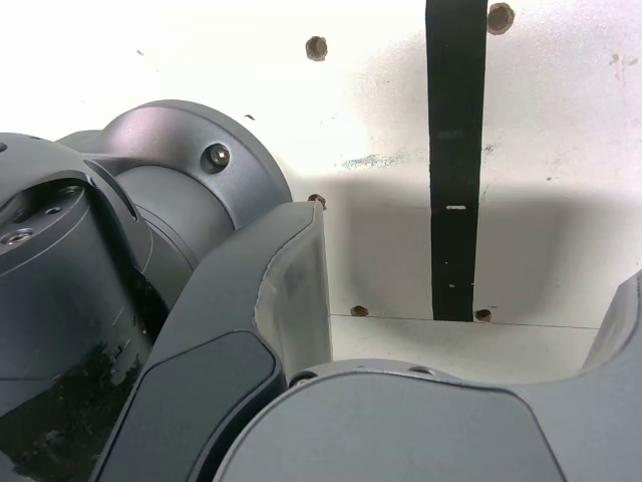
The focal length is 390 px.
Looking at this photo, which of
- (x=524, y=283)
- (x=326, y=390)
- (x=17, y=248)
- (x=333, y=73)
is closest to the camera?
(x=326, y=390)

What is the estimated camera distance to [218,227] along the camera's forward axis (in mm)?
164

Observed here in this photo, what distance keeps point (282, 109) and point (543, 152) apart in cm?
10.5

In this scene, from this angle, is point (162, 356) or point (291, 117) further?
point (291, 117)

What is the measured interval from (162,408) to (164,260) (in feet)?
0.251

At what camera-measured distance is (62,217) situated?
0.094m

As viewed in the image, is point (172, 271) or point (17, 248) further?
point (172, 271)

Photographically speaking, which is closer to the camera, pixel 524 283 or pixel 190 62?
pixel 190 62

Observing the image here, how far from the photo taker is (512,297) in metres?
0.191

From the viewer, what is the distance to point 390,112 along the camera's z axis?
15.6cm

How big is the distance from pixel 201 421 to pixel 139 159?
13.5 centimetres

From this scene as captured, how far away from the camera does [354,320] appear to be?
0.224 m

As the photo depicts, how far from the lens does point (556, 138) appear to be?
147 mm

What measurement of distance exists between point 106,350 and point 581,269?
0.190 metres

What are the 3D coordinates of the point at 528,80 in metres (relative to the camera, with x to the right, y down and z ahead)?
(0.075, -0.057, 0.139)

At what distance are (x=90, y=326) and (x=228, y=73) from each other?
112mm

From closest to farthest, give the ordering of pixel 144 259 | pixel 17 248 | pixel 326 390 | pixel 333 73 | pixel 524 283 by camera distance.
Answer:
pixel 326 390 < pixel 17 248 < pixel 144 259 < pixel 333 73 < pixel 524 283

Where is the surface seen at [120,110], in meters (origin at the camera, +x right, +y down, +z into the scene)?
(-0.093, -0.061, 0.183)

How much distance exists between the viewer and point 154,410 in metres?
0.063

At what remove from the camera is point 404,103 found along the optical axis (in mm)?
153

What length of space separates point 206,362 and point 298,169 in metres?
0.123

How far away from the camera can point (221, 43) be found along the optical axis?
0.156 metres

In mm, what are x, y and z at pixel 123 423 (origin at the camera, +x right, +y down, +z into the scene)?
(-31, 29, 62)
